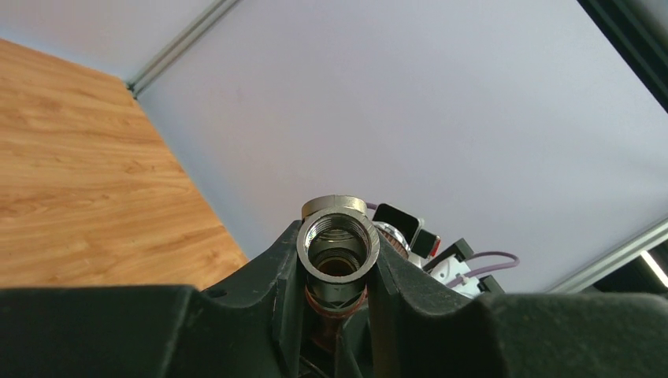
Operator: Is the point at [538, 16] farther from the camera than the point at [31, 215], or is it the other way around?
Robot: the point at [538, 16]
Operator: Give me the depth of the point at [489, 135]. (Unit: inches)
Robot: 30.0in
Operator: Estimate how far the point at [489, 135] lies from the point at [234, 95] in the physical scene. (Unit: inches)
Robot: 24.6in
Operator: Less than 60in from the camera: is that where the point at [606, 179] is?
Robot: yes
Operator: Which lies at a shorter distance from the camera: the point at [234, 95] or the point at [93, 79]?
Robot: the point at [93, 79]
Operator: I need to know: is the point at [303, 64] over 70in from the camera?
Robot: no
